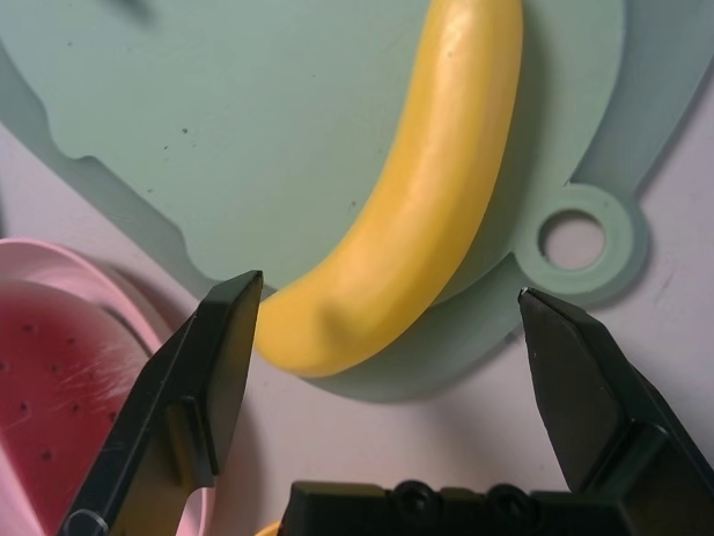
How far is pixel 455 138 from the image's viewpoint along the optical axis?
13.6 centimetres

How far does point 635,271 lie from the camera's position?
14.8cm

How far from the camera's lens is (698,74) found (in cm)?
13.3

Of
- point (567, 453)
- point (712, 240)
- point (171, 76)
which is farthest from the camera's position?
point (171, 76)

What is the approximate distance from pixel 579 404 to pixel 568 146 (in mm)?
90

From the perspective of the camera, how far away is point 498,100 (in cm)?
13.6

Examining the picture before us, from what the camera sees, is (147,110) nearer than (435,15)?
No

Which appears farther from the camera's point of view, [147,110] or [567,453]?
[147,110]

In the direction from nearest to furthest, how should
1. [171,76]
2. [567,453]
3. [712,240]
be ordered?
[567,453], [712,240], [171,76]

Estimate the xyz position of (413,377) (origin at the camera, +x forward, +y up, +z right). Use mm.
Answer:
(183, -44, 23)

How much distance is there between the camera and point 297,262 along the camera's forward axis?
194 millimetres

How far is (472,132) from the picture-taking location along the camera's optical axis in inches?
5.34

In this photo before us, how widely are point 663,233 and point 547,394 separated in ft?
0.24

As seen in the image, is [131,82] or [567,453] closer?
[567,453]

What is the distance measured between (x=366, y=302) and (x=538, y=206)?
2.63 inches

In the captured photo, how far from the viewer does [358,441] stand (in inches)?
7.78

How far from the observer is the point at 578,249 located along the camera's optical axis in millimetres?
154

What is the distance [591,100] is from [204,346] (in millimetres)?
135

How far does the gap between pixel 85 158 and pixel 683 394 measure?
0.28 meters

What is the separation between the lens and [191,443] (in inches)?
3.28

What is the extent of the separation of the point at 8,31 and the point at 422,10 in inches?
8.98

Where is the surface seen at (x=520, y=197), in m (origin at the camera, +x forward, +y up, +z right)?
(0.156, 0.024, 0.056)

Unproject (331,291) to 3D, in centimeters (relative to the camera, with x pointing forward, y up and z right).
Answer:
(15.6, -0.8, -0.9)
